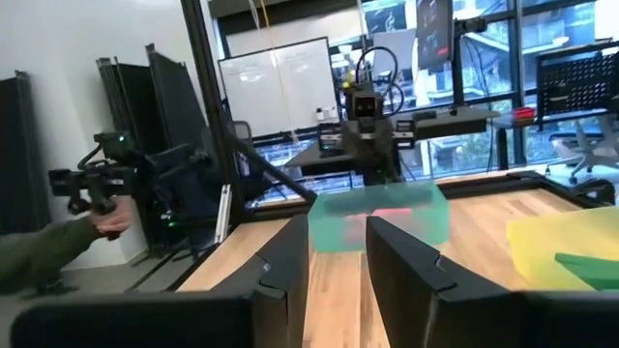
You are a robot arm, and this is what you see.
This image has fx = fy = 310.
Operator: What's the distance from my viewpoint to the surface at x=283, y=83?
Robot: 3.37 m.
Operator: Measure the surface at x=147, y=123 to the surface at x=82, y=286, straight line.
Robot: 1.45 m.
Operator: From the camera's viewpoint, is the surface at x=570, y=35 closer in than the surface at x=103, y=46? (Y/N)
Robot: N.
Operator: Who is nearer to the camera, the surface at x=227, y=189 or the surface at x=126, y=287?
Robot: The surface at x=227, y=189.
